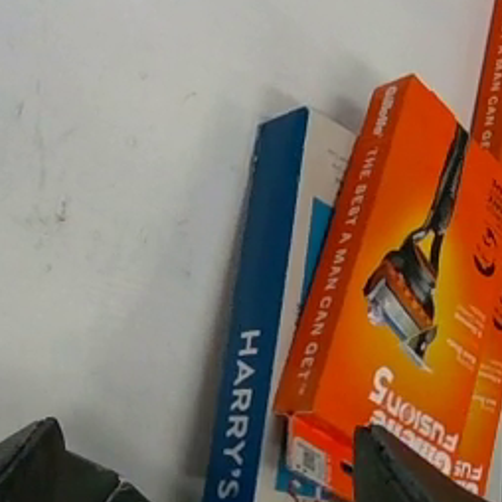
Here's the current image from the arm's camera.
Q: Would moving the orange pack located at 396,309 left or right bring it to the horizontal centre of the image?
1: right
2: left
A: 2
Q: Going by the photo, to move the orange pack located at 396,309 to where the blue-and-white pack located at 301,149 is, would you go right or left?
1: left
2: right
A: 1
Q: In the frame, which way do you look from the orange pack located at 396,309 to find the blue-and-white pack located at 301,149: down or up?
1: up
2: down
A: 1
